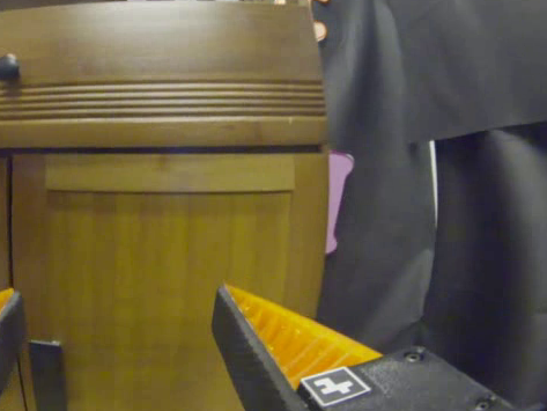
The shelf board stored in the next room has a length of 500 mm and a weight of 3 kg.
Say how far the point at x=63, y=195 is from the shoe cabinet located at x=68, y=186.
Estimated: 1 cm.

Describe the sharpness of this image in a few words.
Slightly soft and grainy.

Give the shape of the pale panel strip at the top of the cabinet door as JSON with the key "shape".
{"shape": "rectangle"}

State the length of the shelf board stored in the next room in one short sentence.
The shelf board is 500 mm long.

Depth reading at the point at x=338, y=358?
It's roughly 11 cm from the lens.

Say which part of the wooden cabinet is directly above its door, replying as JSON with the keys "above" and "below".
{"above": "drawer", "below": "door"}

